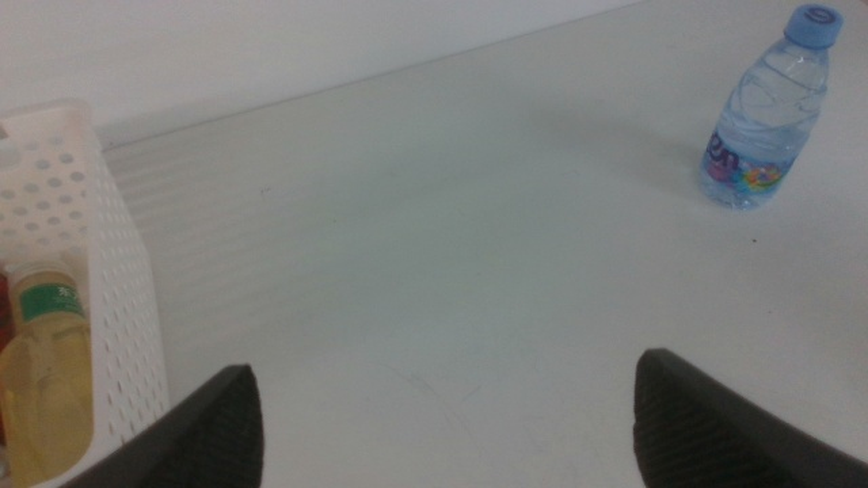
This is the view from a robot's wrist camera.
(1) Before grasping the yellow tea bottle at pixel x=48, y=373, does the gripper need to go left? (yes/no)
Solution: Yes
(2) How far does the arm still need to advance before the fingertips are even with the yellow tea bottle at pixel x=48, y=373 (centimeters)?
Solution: Around 20.6 cm to go.
